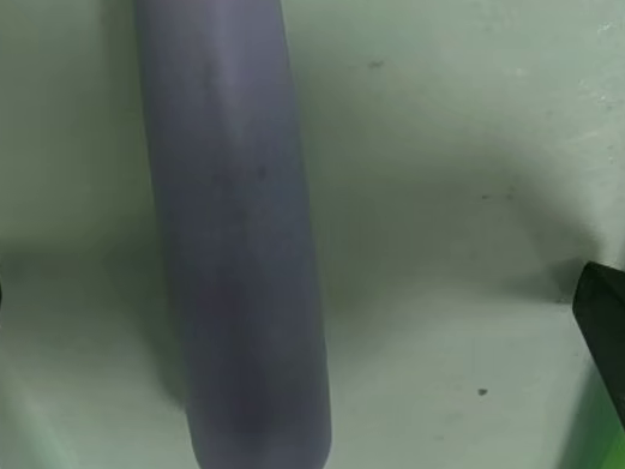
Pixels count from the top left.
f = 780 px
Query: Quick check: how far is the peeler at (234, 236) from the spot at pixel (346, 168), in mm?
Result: The distance is about 24 mm.
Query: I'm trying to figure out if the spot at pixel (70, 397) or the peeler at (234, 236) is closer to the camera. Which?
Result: The peeler at (234, 236) is in front.
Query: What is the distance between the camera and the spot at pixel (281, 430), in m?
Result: The camera is 0.120 m from the spot at pixel (281, 430).
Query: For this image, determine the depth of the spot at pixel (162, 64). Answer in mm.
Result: 98 mm, roughly.
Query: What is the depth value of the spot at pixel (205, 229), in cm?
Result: Close to 10.6 cm.
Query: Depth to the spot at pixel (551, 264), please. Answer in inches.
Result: I'd estimate 5.2 in.
